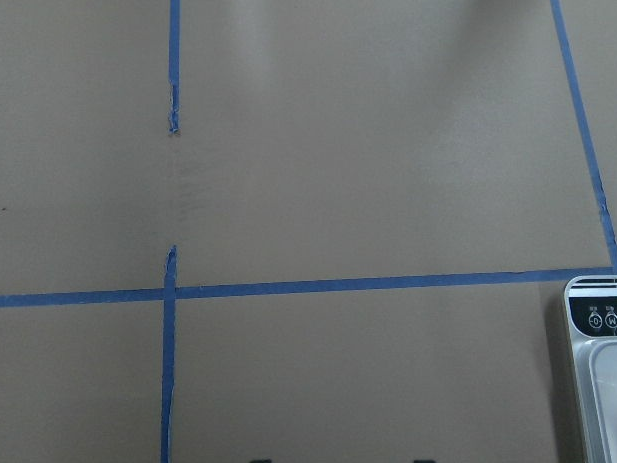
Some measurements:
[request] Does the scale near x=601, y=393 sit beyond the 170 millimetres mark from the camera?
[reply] yes
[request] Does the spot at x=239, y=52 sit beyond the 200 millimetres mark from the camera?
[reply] yes
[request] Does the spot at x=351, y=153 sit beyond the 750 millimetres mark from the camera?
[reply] no
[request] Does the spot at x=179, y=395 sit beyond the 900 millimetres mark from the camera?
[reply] no
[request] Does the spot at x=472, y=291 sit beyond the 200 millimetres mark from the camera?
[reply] yes
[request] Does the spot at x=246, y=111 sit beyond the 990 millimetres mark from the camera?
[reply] no
